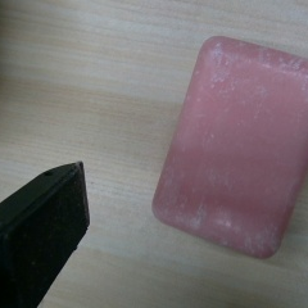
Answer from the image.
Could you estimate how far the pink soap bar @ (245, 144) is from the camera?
0.097 meters

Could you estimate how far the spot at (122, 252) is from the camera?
0.148 meters

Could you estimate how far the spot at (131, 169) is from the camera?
0.144 meters

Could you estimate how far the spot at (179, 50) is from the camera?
0.134 meters

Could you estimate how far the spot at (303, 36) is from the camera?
0.115 meters

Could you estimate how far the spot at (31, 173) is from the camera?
0.163 meters

